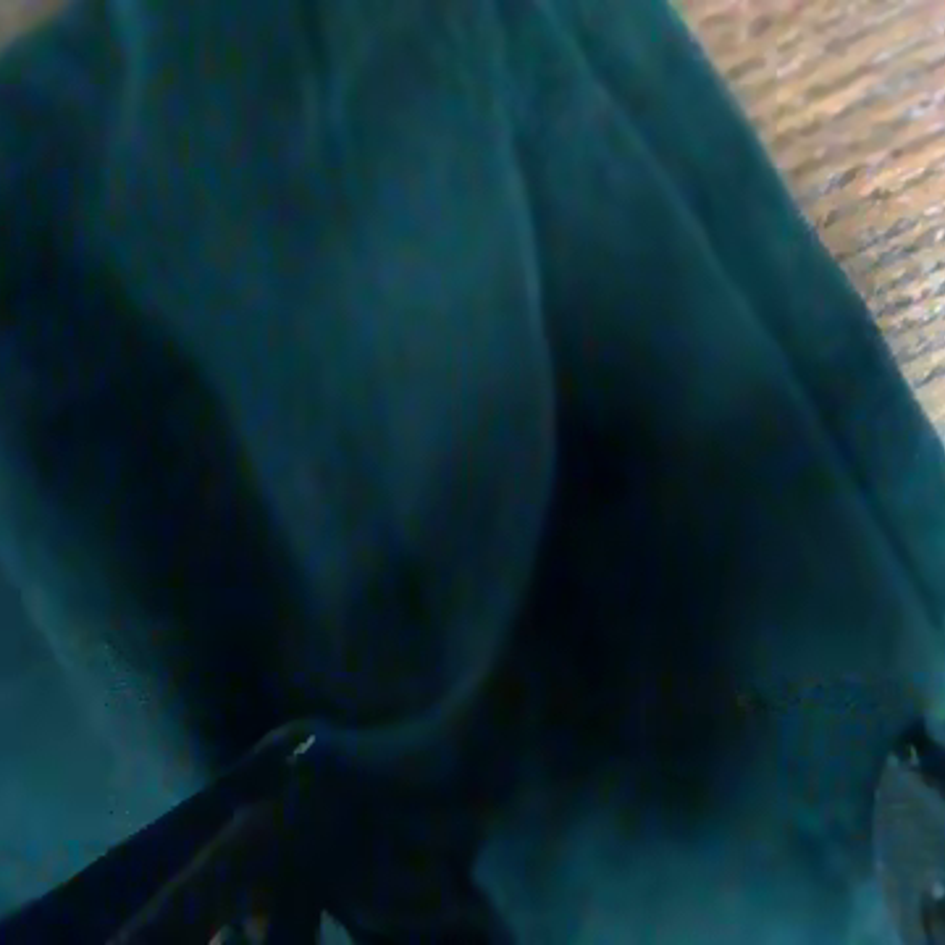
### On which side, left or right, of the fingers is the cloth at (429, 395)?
left

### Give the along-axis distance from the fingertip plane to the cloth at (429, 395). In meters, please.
0.021

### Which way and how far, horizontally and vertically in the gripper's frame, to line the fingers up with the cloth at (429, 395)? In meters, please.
0.020 to the left, 0.038 up

